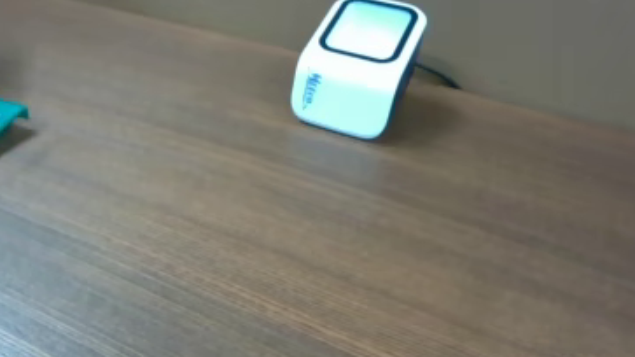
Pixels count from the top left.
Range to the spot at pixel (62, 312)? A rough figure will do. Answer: 30 cm
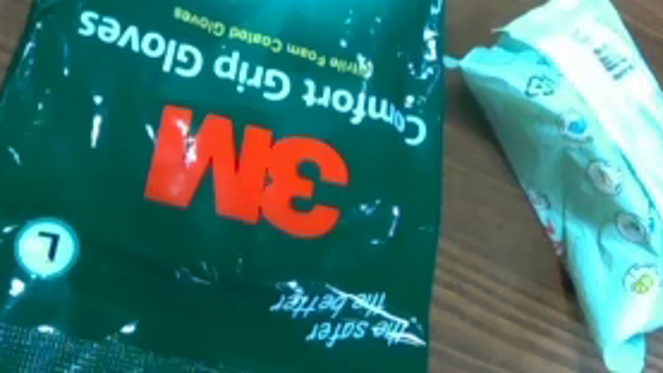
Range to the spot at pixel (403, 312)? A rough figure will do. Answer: 24 cm
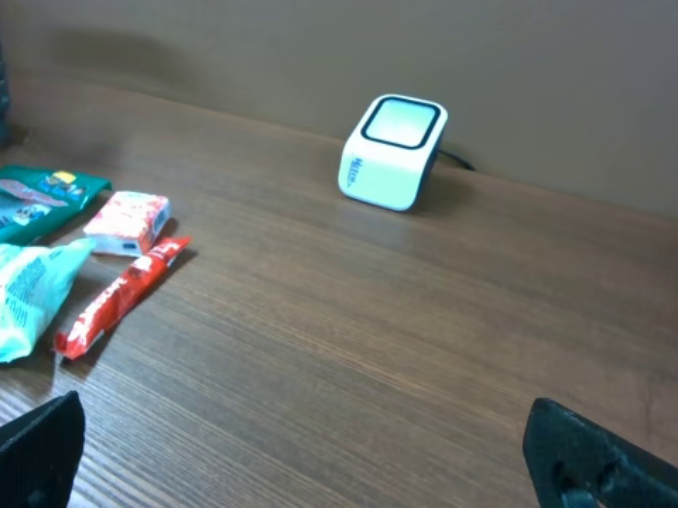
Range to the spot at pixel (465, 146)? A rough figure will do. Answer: 61 cm
